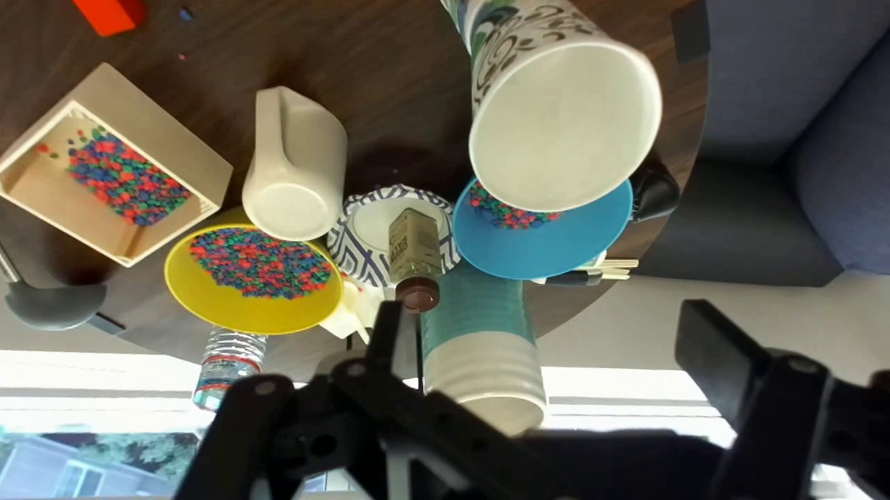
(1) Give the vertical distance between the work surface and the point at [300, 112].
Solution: 0.022 meters
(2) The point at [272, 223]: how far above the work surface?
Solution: 0.101 meters
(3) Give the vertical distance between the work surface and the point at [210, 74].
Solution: 0.000 meters
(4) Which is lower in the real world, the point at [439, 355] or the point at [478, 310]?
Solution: The point at [478, 310]
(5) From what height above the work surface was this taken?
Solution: 0.416 meters
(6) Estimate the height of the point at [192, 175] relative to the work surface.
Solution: 0.047 meters
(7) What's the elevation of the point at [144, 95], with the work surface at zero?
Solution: 0.000 meters
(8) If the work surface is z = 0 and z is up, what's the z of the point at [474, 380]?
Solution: 0.182 meters
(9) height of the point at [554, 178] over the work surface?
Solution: 0.196 meters
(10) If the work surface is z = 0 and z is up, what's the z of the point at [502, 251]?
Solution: 0.047 meters
